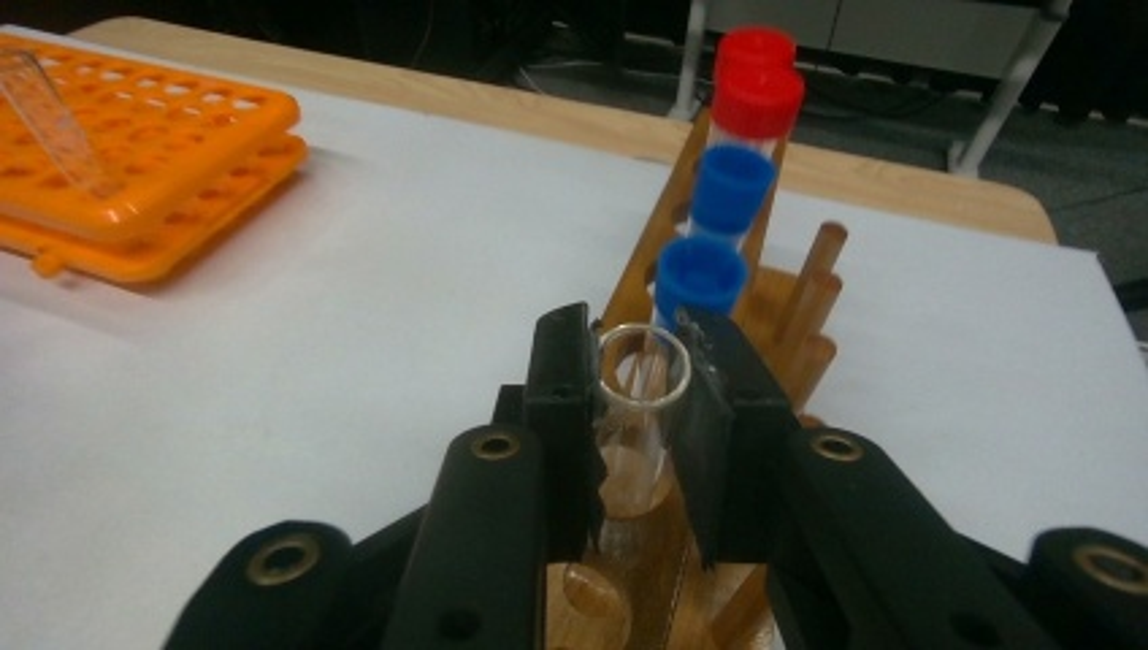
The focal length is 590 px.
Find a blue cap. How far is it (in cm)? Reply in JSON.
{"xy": [735, 169], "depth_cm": 12.5}
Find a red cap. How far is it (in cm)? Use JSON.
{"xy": [759, 96], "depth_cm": 13.8}
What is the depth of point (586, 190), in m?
0.339
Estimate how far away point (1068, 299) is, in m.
0.284
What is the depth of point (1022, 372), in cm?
25.1
